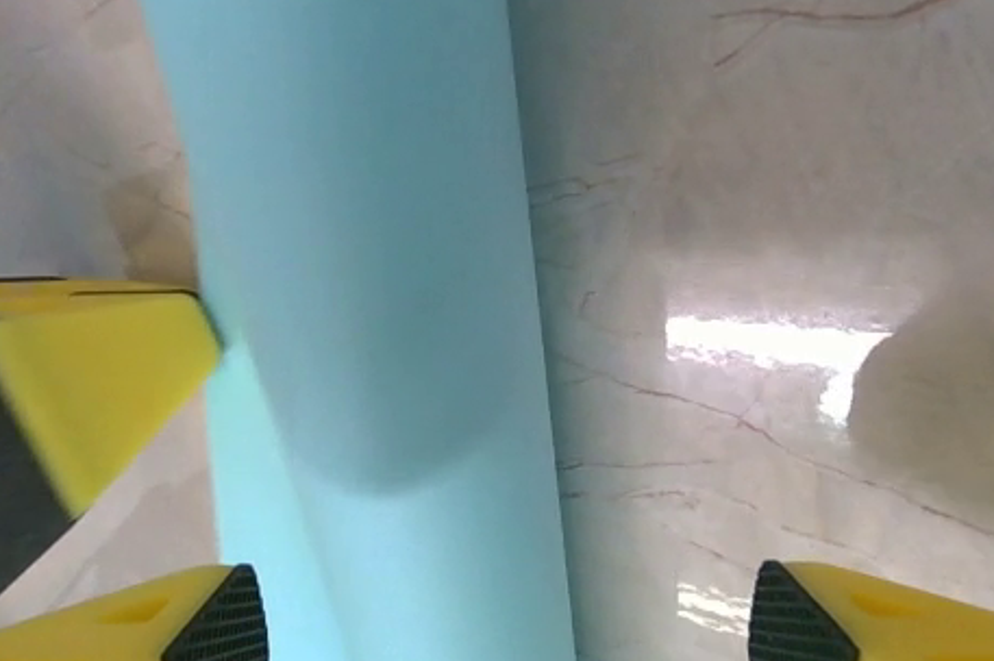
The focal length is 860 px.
**To reach the curved paper at <353, 194>, how far do I go left or right, up or down, forward or back?
Options: left by 18 millimeters, up by 37 millimeters and forward by 28 millimeters | left by 18 millimeters, down by 37 millimeters and forward by 28 millimeters**
left by 18 millimeters, up by 37 millimeters and forward by 28 millimeters

